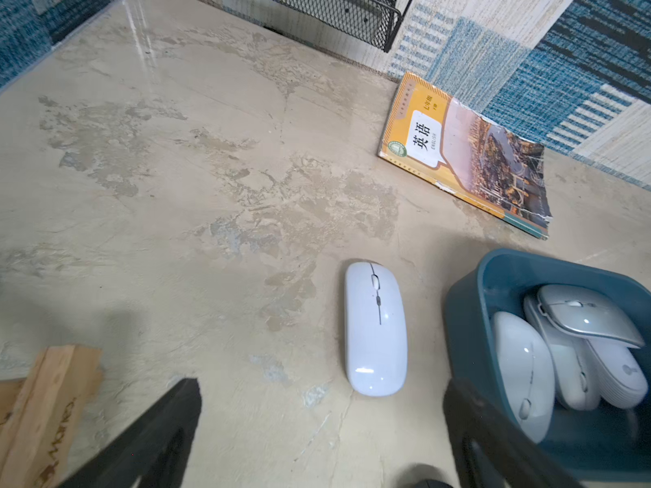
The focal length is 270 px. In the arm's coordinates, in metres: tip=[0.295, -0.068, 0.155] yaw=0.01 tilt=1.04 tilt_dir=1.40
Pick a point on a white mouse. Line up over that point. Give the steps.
White mouse: at (521, 348)
Where the gripper would land: (273, 403)
Gap right in the image ≈ 0.221 m
Gap up in the image ≈ 0.041 m
Image right, in the arm's axes = (cos(yaw), sin(yaw)) = (cos(0.01), sin(0.01)) = (1.000, 0.010)
Image up, in the arm's axes = (-sin(yaw), cos(yaw)) = (-0.010, 1.000)
Move = gap right × image right + gap up × image up = 0.221 × (1.000, 0.010) + 0.041 × (-0.010, 1.000) = (0.221, 0.043) m
Goal = tip + move = (0.295, -0.068) + (0.221, 0.043) = (0.516, -0.025) m
Length of the move = √(0.221² + 0.043²) = 0.225 m
Lined up before the move (within 0.02 m)? 0.225 ≥ 0.02, so no
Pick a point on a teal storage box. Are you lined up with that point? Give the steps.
Teal storage box: at (638, 449)
Where the gripper would land: (273, 403)
Gap right in the image ≈ 0.365 m
Gap up in the image ≈ -0.038 m
Image right, in the arm's axes = (cos(yaw), sin(yaw)) = (cos(0.01), sin(0.01)) = (1.000, 0.010)
Image up, in the arm's axes = (-sin(yaw), cos(yaw)) = (-0.010, 1.000)
Move = gap right × image right + gap up × image up = 0.365 × (1.000, 0.010) + (-0.038) × (-0.010, 1.000) = (0.365, -0.034) m
Goal = tip + move = (0.295, -0.068) + (0.365, -0.034) = (0.660, -0.102) m
Length of the move = √(0.365² + (-0.034)²) = 0.367 m
Lined up (within 0.02 m)? 0.367 ≥ 0.02, so no
